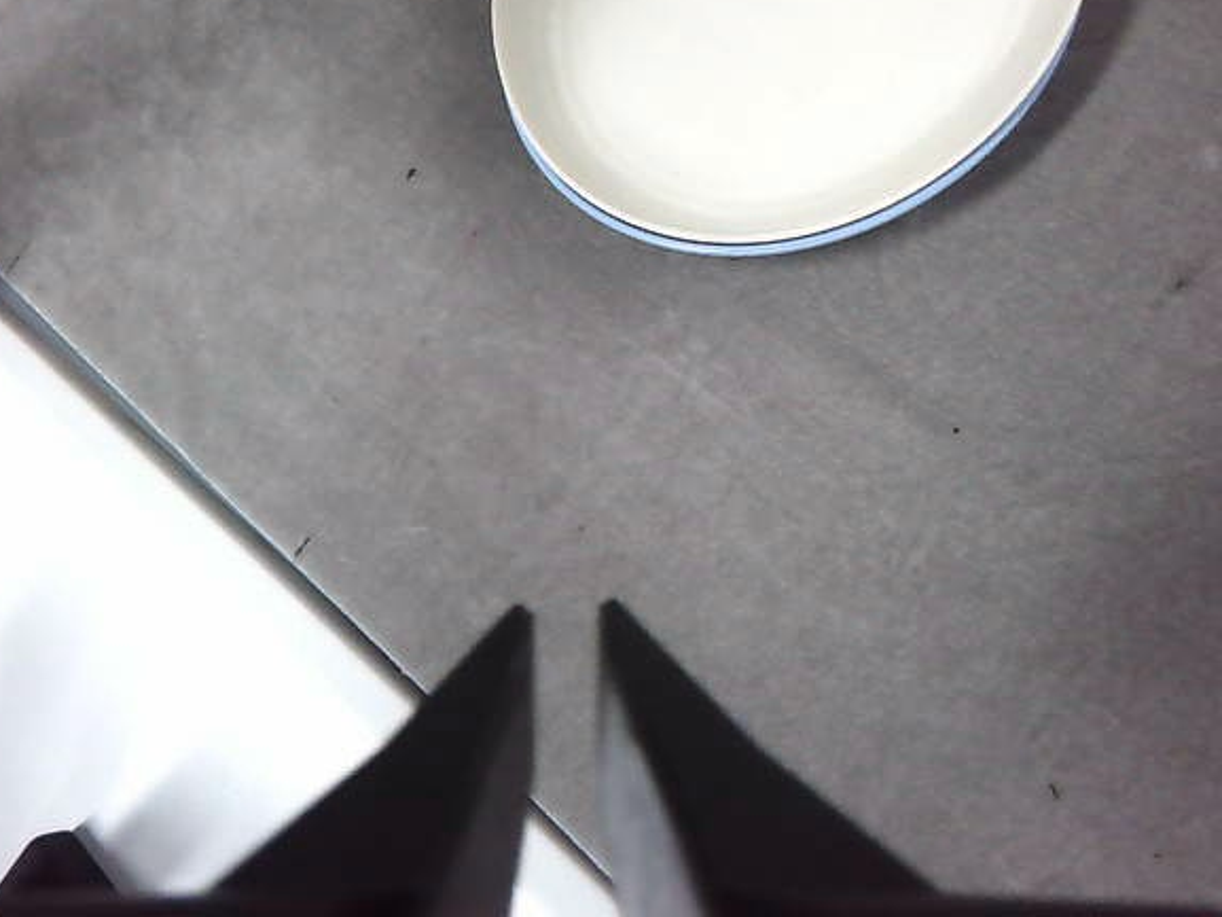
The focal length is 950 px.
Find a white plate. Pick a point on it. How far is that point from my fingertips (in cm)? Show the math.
Where the fingertips would meet: pixel (568, 635), depth: about 12.3 cm
White plate: pixel (799, 47), depth: about 34.2 cm
Ahead = object depth - fingertip depth = 34.2 - 12.3 = 21.9 cm
Right of the fingertips: about 8.4 cm
Down from the fingertips: about -15.7 cm
Total distance = sqrt(ahead^2 + right^2 + down^2) = sqrt(21.9^2 + 8.4^2 + (-15.7)^2) = 28.2 cm
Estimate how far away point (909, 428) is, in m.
0.306
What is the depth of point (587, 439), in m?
0.343
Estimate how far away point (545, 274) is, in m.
0.365
